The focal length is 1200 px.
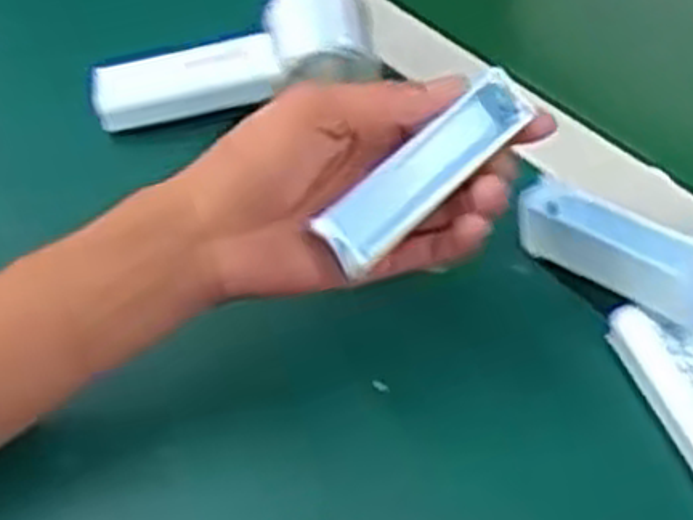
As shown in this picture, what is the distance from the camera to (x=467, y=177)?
19.31 inches

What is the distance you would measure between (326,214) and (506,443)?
0.434ft

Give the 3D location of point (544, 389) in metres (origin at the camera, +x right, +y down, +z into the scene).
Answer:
(0.088, 0.057, 0.537)

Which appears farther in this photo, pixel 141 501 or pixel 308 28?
pixel 308 28

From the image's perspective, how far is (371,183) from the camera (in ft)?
1.611

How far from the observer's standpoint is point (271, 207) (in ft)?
1.629

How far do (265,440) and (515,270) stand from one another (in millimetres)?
145

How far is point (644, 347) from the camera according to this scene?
1.736 feet

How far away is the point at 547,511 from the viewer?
508mm

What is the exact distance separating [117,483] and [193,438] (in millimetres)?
38

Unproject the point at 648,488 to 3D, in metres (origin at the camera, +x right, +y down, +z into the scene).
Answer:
(0.125, 0.094, 0.506)

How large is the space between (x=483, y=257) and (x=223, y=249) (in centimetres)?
15.4

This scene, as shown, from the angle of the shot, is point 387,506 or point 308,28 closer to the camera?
point 387,506

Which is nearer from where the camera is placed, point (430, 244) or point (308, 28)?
point (430, 244)

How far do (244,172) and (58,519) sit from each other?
16.6 cm

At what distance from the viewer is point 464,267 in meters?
0.592

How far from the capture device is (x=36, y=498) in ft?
1.696

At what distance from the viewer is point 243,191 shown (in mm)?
485

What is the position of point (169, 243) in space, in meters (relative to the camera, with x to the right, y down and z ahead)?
(-0.072, -0.007, 0.489)

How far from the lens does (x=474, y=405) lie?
1.764 feet
